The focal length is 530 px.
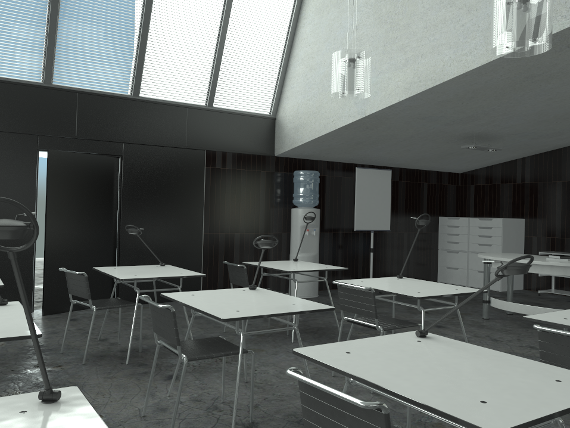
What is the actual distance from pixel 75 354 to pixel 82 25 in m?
3.73

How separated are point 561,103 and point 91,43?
5386 millimetres

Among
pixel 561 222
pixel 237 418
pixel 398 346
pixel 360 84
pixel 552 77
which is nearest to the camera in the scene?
pixel 398 346

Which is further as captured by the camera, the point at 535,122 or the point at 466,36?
the point at 535,122

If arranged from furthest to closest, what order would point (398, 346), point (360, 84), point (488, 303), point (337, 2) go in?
1. point (337, 2)
2. point (488, 303)
3. point (360, 84)
4. point (398, 346)

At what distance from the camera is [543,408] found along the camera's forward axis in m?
1.47

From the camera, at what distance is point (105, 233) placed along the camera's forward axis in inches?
250

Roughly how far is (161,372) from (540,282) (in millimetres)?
6722

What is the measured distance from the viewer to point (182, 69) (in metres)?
6.72

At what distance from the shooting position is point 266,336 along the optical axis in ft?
16.5

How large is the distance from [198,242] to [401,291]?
3850mm

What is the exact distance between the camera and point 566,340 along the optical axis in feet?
7.56

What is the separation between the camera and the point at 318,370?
3.99 m

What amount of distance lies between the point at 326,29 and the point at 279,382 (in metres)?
4.64

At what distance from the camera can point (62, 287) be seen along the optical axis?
19.4 ft

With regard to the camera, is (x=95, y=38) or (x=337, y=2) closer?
(x=95, y=38)

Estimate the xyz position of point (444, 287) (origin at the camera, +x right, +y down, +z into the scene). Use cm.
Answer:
(118, 54, 391)

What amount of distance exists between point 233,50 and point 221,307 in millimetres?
4835

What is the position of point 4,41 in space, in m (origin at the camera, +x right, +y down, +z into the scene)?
(-2.99, -1.84, 5.66)

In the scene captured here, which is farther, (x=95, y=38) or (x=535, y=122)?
(x=535, y=122)

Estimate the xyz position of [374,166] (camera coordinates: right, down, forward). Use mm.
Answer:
(1469, -774, 8599)

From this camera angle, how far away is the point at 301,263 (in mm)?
5544

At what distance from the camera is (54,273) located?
5.85 meters
